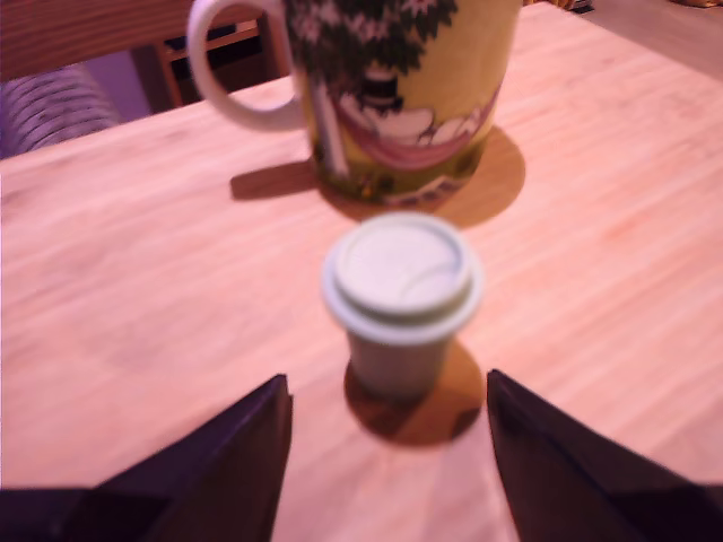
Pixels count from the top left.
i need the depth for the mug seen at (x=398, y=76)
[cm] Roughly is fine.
about 15 cm
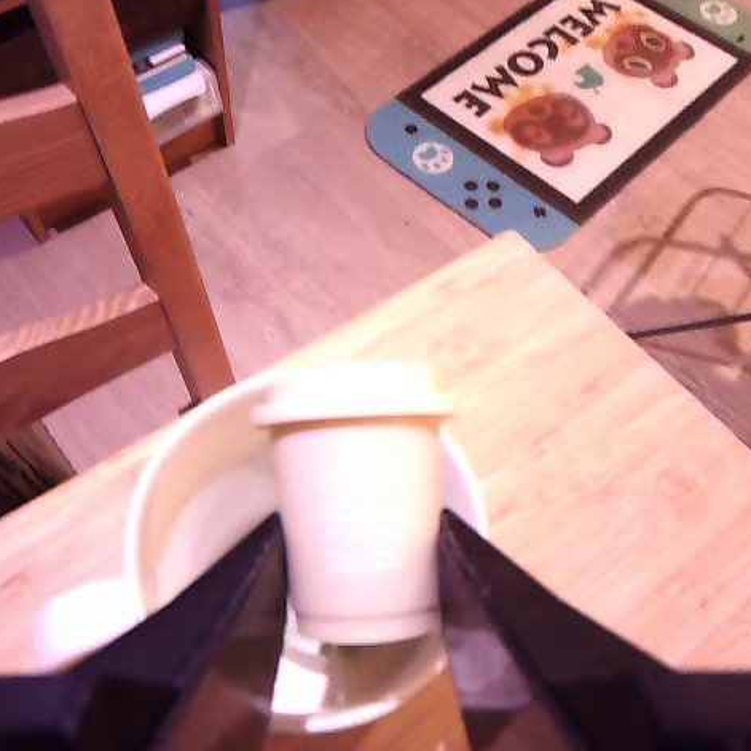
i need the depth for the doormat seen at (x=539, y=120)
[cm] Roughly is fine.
about 140 cm
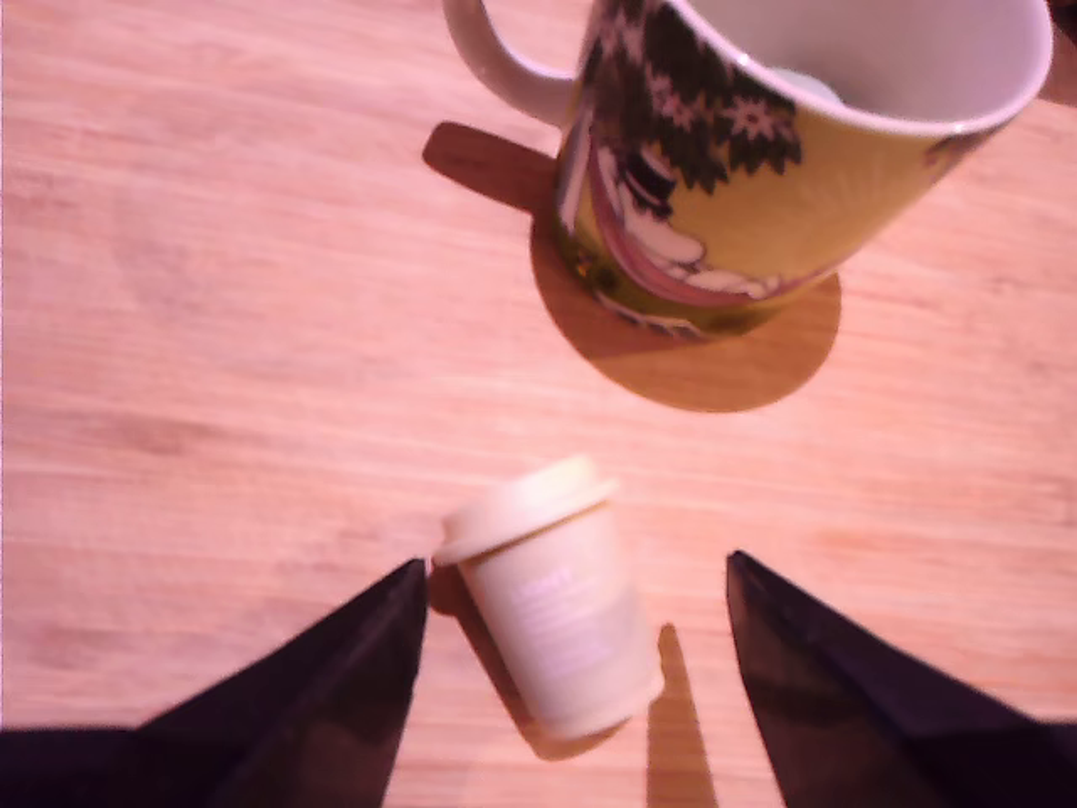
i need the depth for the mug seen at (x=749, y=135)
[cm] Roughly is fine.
about 12 cm
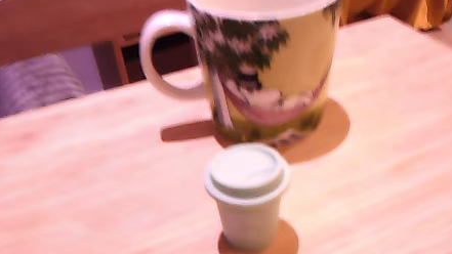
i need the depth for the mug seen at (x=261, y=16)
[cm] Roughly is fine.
about 21 cm
